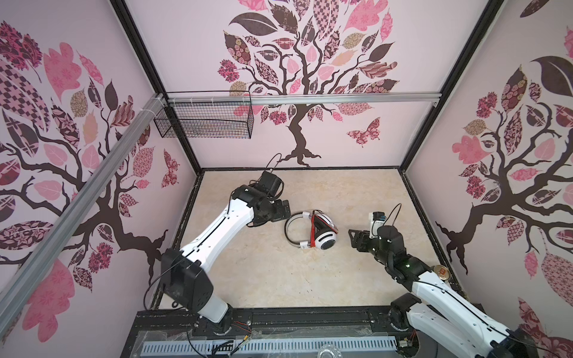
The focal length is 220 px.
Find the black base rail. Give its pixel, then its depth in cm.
(301, 322), 77.1 cm
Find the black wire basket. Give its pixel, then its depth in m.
(196, 121), 1.227 m
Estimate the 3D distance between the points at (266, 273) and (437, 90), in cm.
106.5
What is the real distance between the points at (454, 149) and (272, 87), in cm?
80.8
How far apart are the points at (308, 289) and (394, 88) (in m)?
0.91
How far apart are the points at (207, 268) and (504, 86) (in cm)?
101.0
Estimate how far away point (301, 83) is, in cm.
90.9
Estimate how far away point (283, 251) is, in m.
0.93
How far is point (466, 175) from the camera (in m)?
0.84
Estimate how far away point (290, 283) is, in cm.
84.4
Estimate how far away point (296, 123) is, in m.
1.06
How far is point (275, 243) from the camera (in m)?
0.95
